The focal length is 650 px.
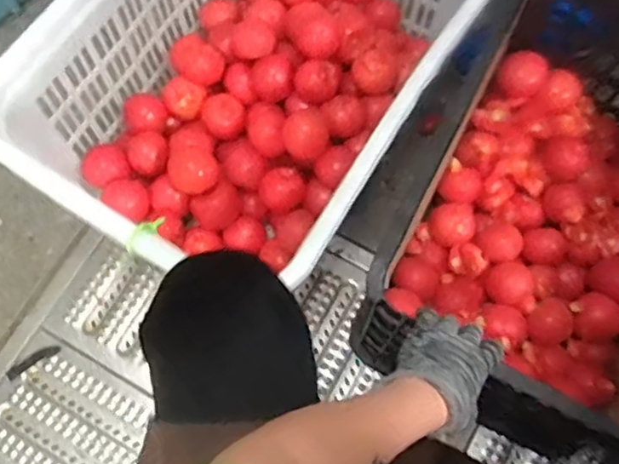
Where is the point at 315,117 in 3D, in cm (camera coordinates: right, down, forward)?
(0.7, -14.1, 81.2)

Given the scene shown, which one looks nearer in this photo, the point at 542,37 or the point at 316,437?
the point at 316,437

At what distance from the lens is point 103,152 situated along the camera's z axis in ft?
2.844

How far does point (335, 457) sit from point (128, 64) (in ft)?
2.140

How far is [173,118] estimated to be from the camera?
90.5cm

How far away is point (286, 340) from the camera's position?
1.540ft

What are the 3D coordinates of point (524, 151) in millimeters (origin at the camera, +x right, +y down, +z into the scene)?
(275, -102, 851)

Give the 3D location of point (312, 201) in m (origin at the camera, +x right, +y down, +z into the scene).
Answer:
(0.003, -0.039, 0.843)

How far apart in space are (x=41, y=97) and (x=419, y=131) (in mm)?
521

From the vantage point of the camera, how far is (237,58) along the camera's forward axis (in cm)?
88.9

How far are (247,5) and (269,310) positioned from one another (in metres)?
0.623

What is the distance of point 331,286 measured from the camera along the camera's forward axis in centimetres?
90.1

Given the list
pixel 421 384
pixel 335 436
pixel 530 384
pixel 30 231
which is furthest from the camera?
pixel 30 231

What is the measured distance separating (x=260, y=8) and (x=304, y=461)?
0.730 m

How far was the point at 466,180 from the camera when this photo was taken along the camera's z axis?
2.748ft

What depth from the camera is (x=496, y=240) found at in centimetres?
83.4

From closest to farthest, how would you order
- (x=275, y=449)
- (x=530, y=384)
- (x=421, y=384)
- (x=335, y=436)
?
(x=275, y=449) → (x=335, y=436) → (x=421, y=384) → (x=530, y=384)

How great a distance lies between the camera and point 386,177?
0.963m

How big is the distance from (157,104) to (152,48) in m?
0.077

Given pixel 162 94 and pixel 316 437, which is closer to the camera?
pixel 316 437

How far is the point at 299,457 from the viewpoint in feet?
1.205

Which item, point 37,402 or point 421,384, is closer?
point 421,384

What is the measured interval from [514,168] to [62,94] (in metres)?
0.573
